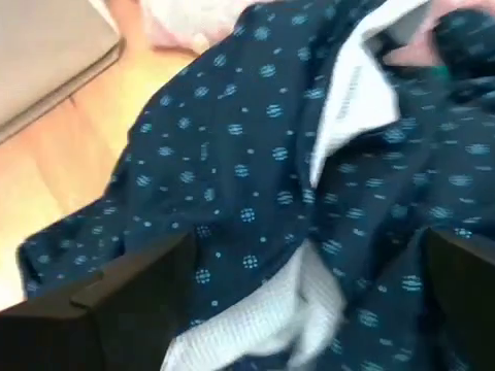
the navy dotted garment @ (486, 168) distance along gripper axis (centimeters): 1.9
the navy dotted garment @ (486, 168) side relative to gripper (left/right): right
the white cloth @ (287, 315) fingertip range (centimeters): 2.4
